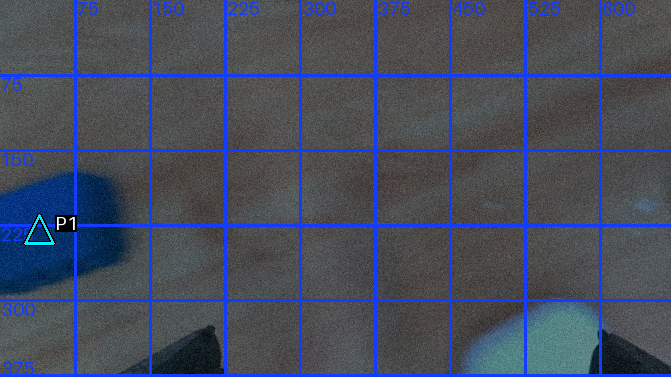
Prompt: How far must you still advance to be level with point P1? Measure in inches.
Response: 4.5 inches

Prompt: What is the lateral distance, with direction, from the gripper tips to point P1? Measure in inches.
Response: left by 6.6 inches

